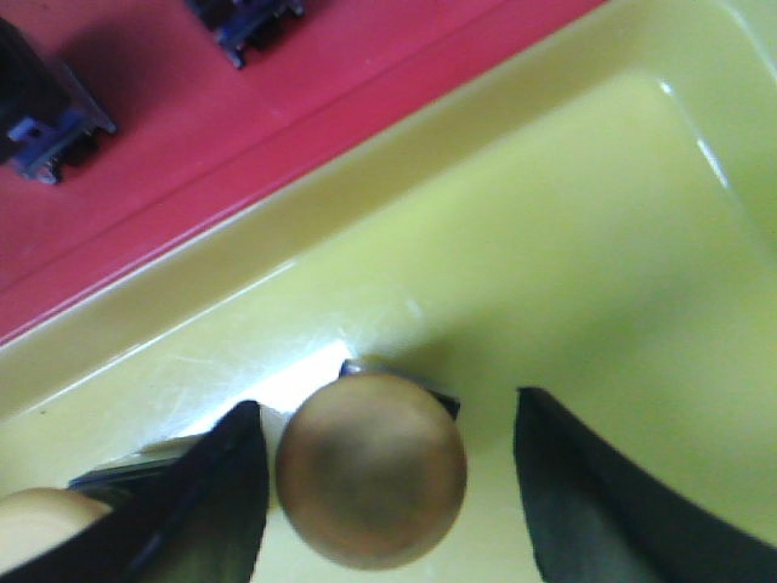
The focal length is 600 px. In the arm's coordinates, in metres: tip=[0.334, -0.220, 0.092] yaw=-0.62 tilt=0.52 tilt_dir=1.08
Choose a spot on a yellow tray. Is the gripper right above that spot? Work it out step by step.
Yellow tray: at (562, 230)
Going straight down, the gripper lands at: (400, 441)
Offset right in the image ≈ 0.050 m
Offset up in the image ≈ 0.058 m
Image right, in the arm's axes = (cos(yaw), sin(yaw)) = (cos(-0.62), sin(-0.62)) = (0.814, -0.581)
Image up, in the arm's axes = (-sin(yaw), cos(yaw)) = (0.581, 0.814)
Move = offset right · image right + offset up · image up = 0.050 · (0.814, -0.581) + 0.058 · (0.581, 0.814) = (0.074, 0.018) m
New position = tip + move = (0.334, -0.220) + (0.074, 0.018) = (0.408, -0.202) m
Length of the move = √(0.074² + 0.018²) = 0.076 m
Lined up (within 0.02 m)? 0.076 ≥ 0.02, so no
